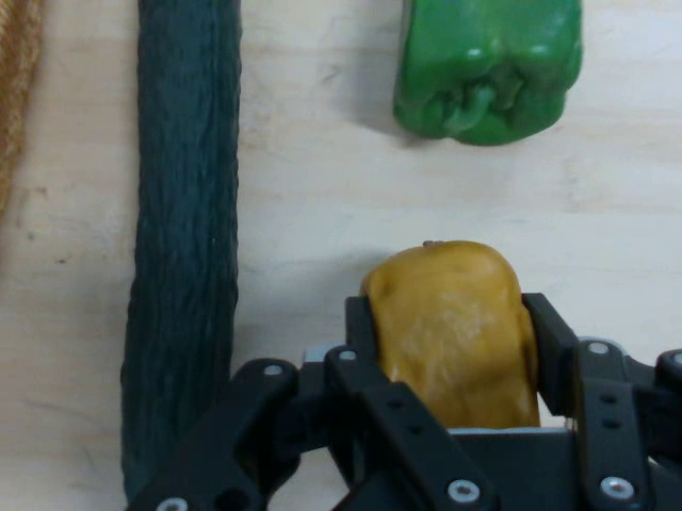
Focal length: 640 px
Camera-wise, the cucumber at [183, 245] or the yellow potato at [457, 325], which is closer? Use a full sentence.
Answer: Of the two, the cucumber at [183, 245] and the yellow potato at [457, 325], the one nearest the camera is the yellow potato.
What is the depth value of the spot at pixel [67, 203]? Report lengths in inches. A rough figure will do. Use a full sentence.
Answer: The camera sees the spot at pixel [67, 203] at a depth of 10 in.
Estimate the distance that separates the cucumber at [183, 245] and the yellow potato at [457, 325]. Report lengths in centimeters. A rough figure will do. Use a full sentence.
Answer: The vector from the cucumber at [183, 245] to the yellow potato at [457, 325] has a length of 10 cm.
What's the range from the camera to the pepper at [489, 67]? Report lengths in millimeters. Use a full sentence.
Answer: The pepper at [489, 67] lies at roughly 216 mm from the camera.
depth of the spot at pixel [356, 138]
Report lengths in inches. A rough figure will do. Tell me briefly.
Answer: The spot at pixel [356, 138] sits 11 in from the camera.
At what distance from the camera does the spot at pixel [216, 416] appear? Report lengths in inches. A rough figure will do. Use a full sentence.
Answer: From the lens, the spot at pixel [216, 416] is about 5 in away.
